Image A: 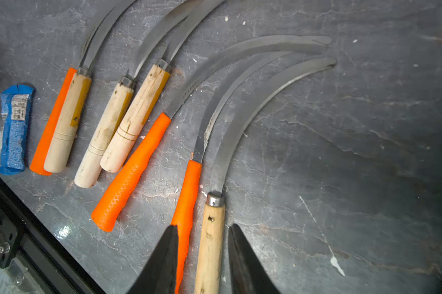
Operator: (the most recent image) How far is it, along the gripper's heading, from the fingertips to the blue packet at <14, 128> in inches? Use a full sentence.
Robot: The axial distance from the jaws to the blue packet at <14, 128> is 7.3 inches.
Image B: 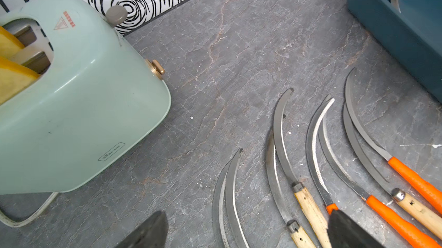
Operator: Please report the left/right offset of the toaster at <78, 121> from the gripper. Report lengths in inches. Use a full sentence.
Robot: Relative to the jaws, the side-to-side position of the toaster at <78, 121> is 7.3 inches to the left.
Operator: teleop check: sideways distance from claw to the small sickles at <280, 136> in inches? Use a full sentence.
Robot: Laterally, the small sickles at <280, 136> lie away from the gripper tips by 2.2 inches to the right.
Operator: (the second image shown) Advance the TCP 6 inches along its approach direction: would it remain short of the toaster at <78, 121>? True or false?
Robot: false
